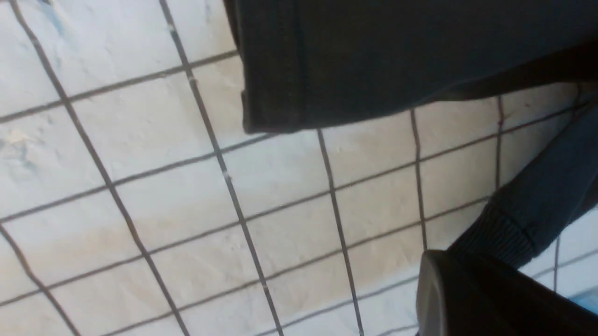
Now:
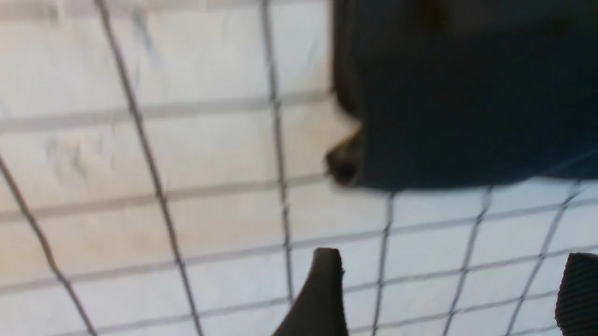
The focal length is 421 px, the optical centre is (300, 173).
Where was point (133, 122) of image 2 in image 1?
[69, 109]
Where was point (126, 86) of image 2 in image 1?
[55, 76]
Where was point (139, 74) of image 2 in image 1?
[64, 63]
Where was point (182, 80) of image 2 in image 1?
[103, 63]
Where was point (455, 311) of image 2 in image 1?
hidden
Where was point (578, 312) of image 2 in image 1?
on the gripper
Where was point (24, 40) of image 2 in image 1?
out of view
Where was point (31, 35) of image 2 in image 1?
out of view
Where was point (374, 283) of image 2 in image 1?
on the gripper
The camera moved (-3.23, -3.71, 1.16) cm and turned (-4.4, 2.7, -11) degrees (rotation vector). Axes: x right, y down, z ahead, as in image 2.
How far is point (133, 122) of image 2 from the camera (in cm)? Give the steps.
Same point in image 1: (69, 109)
Lens distortion: small
Without the rotation = (69, 109) rotated by (4.4, -2.7, 11) degrees = (58, 26)
Shift in y = 26 − 122 = -96 px
Pixels from centre = 26 − 173 = -147 px
Depth = (focal length × move down − pixels from centre × move ahead) / shift = (421 × (-3.71) − (-147) × 1.16) / (-96) = (-1561.91 − (-170.52)) / (-96) = -1391.39 / (-96) = 14.5 cm
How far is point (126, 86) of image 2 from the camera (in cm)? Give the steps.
Same point in image 1: (55, 76)
Lens distortion: small
Without the rotation = (55, 76) rotated by (4.4, -2.7, 11) degrees = (49, -12)
Shift in y = -12 − 86 = -98 px
Pixels from centre = -12 − 173 = -185 px
Depth = (focal length × move down − pixels from centre × move ahead) / shift = (421 × (-3.71) − (-185) × 1.16) / (-98) = (-1561.91 − (-214.6)) / (-98) = -1347.31 / (-98) = 13.7 cm
